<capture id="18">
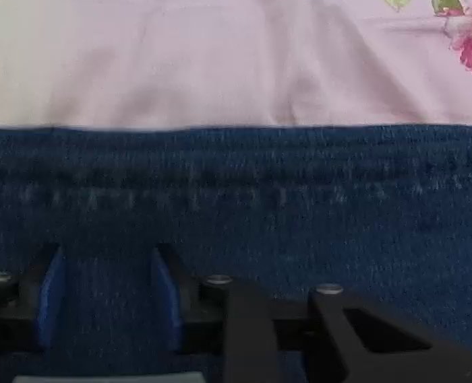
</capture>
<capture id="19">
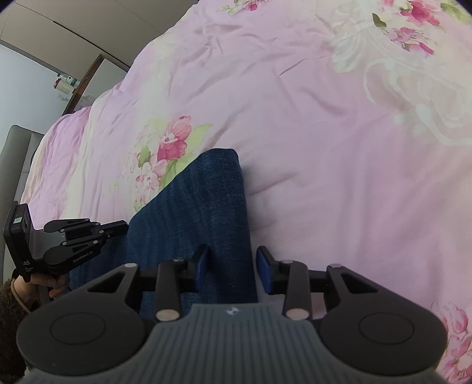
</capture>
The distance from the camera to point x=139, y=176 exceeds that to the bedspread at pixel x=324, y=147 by 155 mm.
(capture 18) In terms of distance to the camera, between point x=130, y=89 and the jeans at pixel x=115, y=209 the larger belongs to point x=130, y=89.
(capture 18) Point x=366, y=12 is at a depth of 204 mm.
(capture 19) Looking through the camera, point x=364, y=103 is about 148 mm away.
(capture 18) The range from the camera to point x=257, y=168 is 144 mm.
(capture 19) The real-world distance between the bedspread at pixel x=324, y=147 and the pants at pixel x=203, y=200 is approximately 103 mm.
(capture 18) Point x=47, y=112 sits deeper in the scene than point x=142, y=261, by 30 mm.
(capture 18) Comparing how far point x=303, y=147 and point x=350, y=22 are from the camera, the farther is point x=350, y=22.
